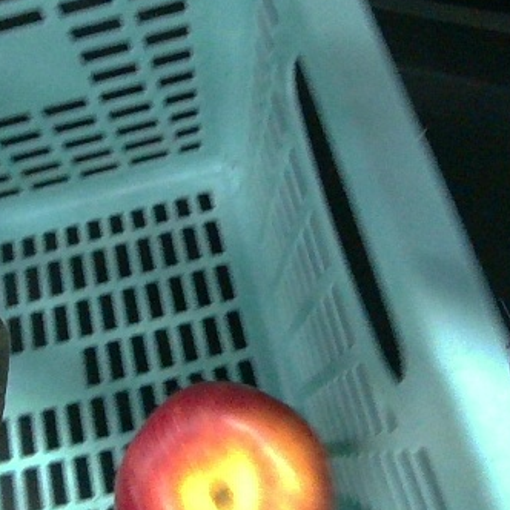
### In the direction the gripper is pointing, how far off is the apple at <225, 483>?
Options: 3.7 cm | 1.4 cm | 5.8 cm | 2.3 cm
5.8 cm

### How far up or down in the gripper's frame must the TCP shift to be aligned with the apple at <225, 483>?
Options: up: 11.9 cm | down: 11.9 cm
down: 11.9 cm

